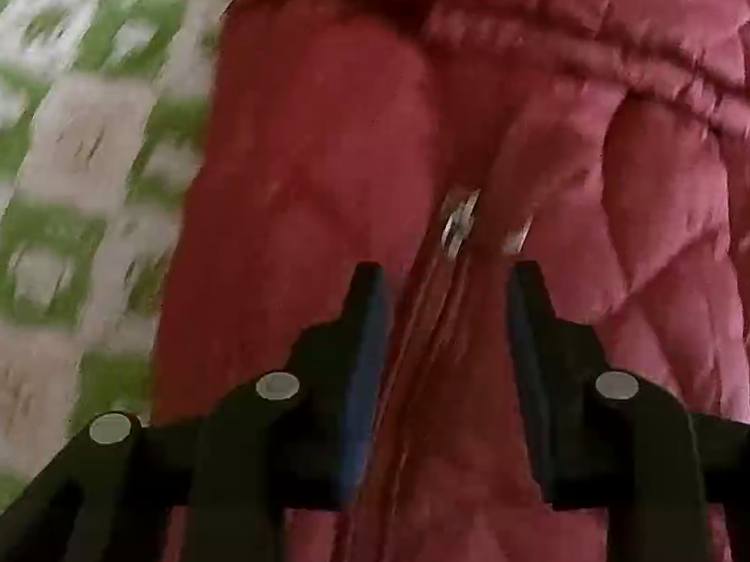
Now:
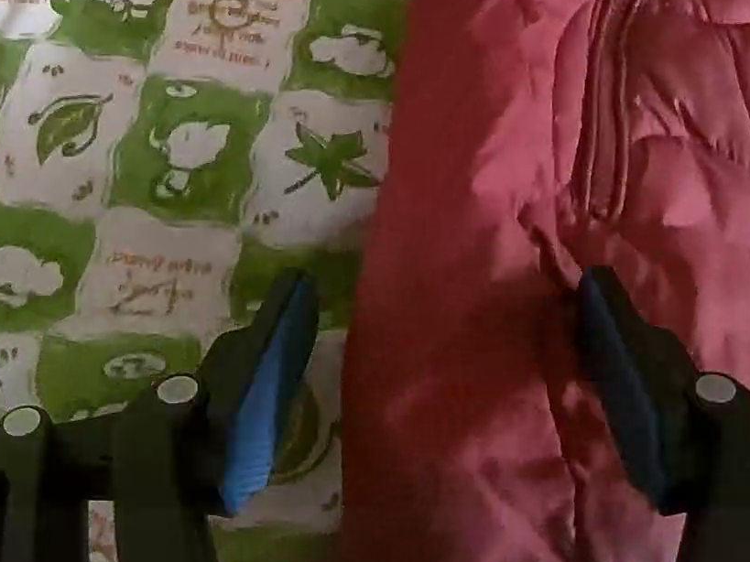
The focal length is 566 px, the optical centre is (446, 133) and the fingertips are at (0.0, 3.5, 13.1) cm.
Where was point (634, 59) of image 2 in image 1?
[421, 435]
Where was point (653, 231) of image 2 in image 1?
out of view
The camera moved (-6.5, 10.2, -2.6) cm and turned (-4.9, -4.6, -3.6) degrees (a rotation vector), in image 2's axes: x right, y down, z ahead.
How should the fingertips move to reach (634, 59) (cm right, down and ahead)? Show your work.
In image 1: (421, 435)
Lens distortion: too large to triangulate
Depth by eye ≈ 18.3 cm
Right of the camera ≈ 6.3 cm
Down from the camera ≈ -2.5 cm
From the fingertips = (right, down, depth) - fingertips = (6.3, -2.5, 18.3) - (0.0, 3.5, 13.1) = (6.3, -6.0, 5.2) cm
Would the fingertips close on that exact spot? no
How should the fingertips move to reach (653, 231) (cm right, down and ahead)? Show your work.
In image 1: out of view, so can't triangulate
Depth by eye ≈ 14.2 cm
Right of the camera ≈ 5.5 cm
Down from the camera ≈ 2.6 cm
From the fingertips = (right, down, depth) - fingertips = (5.5, 2.6, 14.2) - (0.0, 3.5, 13.1) = (5.5, -0.9, 1.1) cm
Would the fingertips close on that exact spot? no
